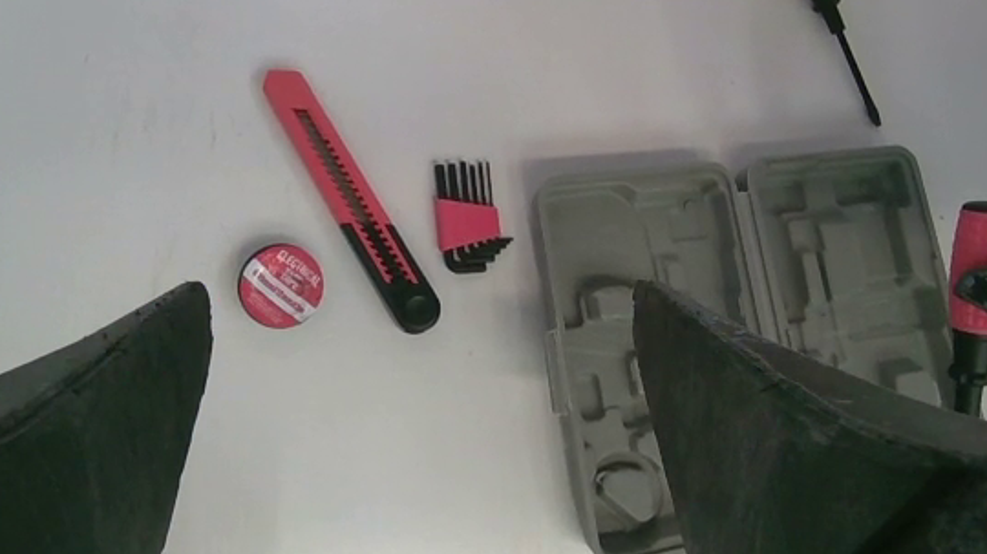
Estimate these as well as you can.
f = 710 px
Operator: In camera-relative terms, what left/right, up/down and forward/back movement carries the red handle at pixel [984, 220] to the position of the red-and-black utility knife at pixel [366, 227]? Use mm. Use signs: + is right and down and forward.
Robot: (-265, +5, +77)
Operator: To bring the red-and-black utility knife at pixel [366, 227] to the case at pixel [817, 255], should the robot move it toward the left or the right side of the image?
Robot: right
Operator: Should a helper move the small round red disc at pixel [282, 282] left or right, as seen here, to put it in line with the gripper?
Robot: right
